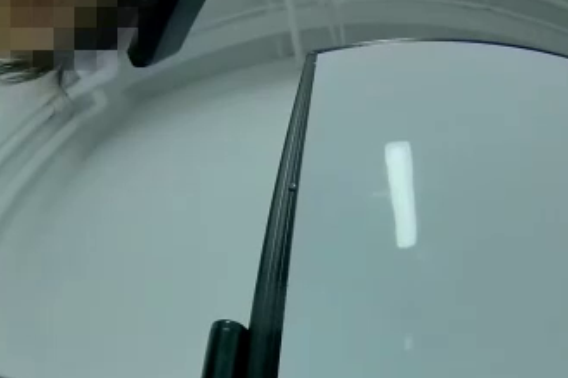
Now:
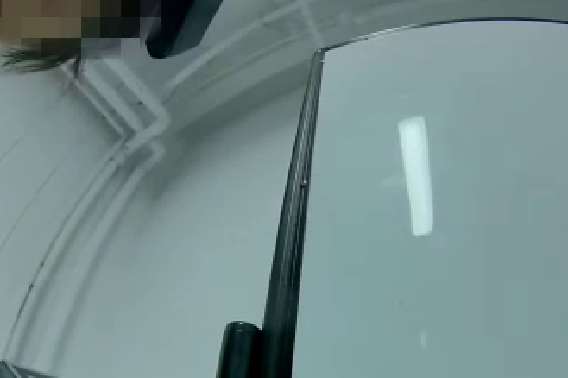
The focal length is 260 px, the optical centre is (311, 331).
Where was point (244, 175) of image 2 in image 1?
[182, 134]
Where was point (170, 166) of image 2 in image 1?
[111, 121]
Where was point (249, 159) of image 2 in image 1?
[192, 120]
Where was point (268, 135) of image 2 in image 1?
[218, 99]
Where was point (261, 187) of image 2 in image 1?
[196, 146]
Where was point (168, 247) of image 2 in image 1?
[85, 203]
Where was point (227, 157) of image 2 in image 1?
[170, 117]
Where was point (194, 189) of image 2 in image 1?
[128, 144]
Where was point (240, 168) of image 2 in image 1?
[180, 127]
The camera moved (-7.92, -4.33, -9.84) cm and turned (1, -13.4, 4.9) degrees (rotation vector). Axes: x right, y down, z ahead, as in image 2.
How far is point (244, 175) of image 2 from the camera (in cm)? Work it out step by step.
In image 1: (182, 134)
Lens distortion: too large to triangulate
Depth ≈ 114.3 cm
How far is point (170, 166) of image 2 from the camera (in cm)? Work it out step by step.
In image 1: (111, 121)
Lens distortion: too large to triangulate
Depth ≈ 157.9 cm
